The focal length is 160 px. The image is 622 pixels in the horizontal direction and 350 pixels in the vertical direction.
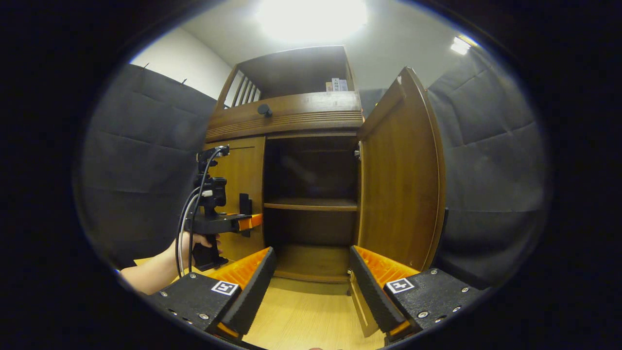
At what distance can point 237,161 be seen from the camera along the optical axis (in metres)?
0.452

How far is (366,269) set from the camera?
0.315 ft

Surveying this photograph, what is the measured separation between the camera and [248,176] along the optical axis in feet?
1.440
